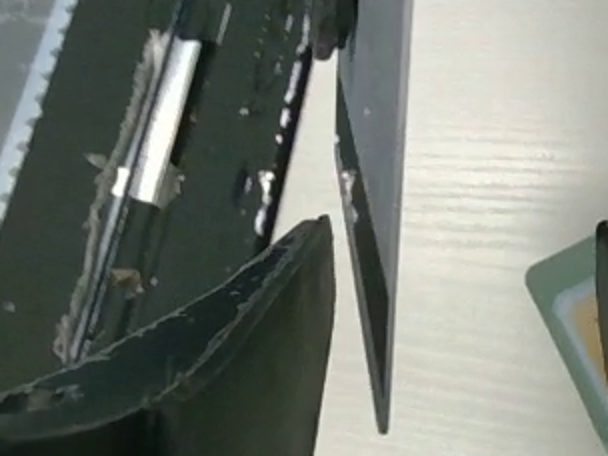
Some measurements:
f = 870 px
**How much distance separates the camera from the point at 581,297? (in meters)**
About 0.258 meters.

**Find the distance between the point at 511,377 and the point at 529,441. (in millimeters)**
About 20 millimeters.

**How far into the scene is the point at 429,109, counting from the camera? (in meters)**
About 0.311 meters.

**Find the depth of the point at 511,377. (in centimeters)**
About 27.2 centimeters.

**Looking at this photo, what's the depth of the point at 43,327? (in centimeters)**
About 35.0 centimeters.

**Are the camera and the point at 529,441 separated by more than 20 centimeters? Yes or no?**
Yes.

